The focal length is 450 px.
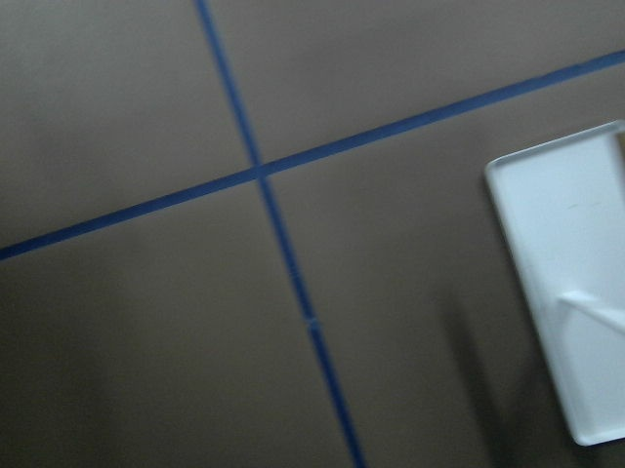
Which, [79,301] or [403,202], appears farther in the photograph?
[79,301]

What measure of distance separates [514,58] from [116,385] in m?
0.43

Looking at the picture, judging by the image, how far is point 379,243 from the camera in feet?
1.22

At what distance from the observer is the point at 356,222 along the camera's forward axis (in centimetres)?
37.3

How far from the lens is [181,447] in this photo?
0.41 meters

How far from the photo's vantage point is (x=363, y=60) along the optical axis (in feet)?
1.19

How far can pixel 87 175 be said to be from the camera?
0.40 metres

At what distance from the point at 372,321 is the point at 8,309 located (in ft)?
1.08

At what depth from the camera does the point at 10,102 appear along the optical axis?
39.8cm

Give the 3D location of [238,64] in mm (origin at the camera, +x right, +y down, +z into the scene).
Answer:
(-61, -142, 374)

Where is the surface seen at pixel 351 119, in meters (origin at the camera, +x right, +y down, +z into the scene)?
(0.031, -0.095, 0.367)

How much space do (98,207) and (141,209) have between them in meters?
0.04

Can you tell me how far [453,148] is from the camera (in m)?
0.36

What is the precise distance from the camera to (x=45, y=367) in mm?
414

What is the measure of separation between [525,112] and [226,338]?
0.31m

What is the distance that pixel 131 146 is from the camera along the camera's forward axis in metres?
0.39

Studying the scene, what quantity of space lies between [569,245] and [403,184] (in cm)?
13.7

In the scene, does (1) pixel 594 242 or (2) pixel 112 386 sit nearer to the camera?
(1) pixel 594 242

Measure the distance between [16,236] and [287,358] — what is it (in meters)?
0.27

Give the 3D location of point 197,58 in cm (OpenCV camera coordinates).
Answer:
(-9.6, -14.8, 37.7)

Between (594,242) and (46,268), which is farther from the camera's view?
(46,268)
